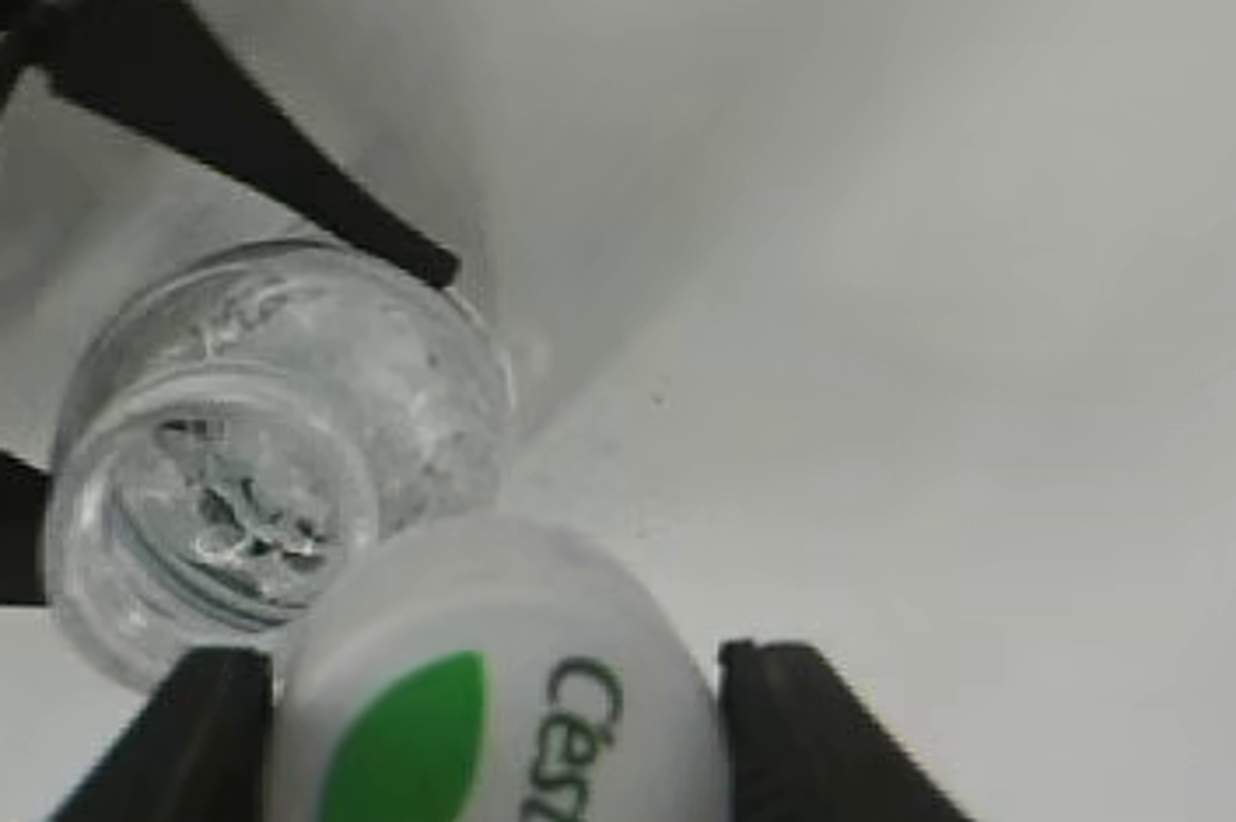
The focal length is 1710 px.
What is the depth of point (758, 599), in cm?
31.2
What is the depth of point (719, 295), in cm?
30.9
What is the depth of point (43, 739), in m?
0.32
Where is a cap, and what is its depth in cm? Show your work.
Location: (495, 778)
Endpoints: (267, 778), (730, 778)
Size in pixels = 730 − 267 = 463 px
Actual size ≈ 3.0 cm
Distance from the camera = focal length × actual size ÷ size in pixels = 1710 × 3.0 ÷ 463 = 11.1 cm
